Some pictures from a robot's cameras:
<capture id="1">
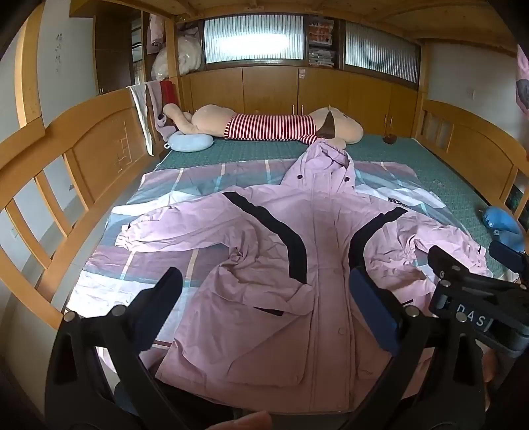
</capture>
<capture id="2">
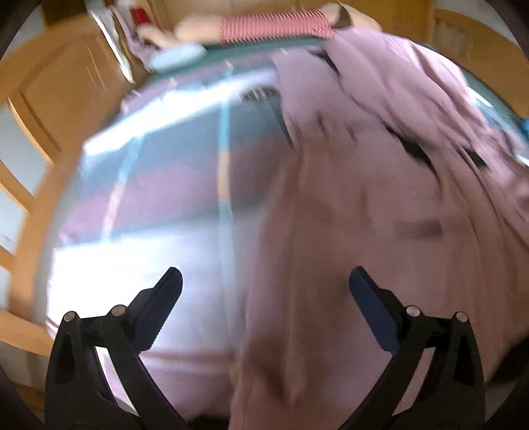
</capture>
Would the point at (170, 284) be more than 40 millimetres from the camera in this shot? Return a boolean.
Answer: true
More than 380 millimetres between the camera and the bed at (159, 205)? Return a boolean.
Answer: false
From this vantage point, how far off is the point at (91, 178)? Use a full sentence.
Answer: The point at (91, 178) sits 360 millimetres from the camera.
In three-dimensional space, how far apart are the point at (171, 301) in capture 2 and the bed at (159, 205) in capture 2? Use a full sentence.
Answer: The distance of the point at (171, 301) in capture 2 from the bed at (159, 205) in capture 2 is about 216 millimetres.
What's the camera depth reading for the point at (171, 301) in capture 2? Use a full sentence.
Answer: Judging by eye, the point at (171, 301) in capture 2 is 90 millimetres from the camera.
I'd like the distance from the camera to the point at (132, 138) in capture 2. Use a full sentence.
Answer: The point at (132, 138) in capture 2 lies at roughly 397 millimetres from the camera.
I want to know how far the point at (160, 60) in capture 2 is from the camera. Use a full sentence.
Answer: The image puts the point at (160, 60) in capture 2 at a depth of 626 millimetres.
